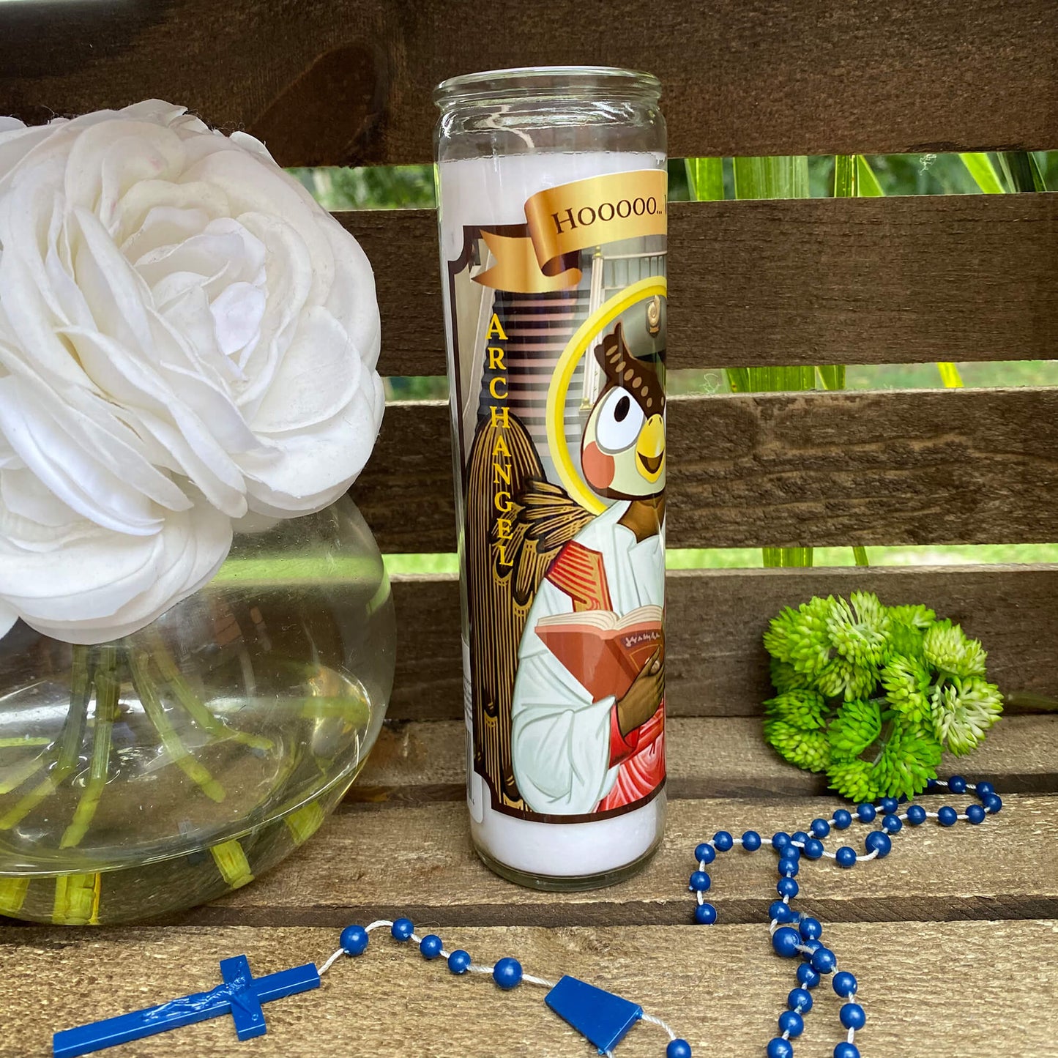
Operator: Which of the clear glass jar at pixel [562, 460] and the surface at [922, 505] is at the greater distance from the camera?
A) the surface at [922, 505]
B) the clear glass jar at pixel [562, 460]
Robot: A)
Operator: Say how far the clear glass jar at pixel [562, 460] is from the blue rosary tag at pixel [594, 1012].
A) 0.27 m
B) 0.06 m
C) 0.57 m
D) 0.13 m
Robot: D)
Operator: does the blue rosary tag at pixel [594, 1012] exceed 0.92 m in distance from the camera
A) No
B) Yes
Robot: A)
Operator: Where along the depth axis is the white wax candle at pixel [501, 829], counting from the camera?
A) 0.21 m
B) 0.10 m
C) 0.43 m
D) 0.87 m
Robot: C)
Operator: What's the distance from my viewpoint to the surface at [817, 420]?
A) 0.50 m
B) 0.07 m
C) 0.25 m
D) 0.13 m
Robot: A)
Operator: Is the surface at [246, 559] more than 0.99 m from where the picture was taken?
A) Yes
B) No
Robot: B)
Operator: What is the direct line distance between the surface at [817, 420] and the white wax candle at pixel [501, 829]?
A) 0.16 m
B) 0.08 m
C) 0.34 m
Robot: A)
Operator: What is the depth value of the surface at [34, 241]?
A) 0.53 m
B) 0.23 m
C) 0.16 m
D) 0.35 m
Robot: D)
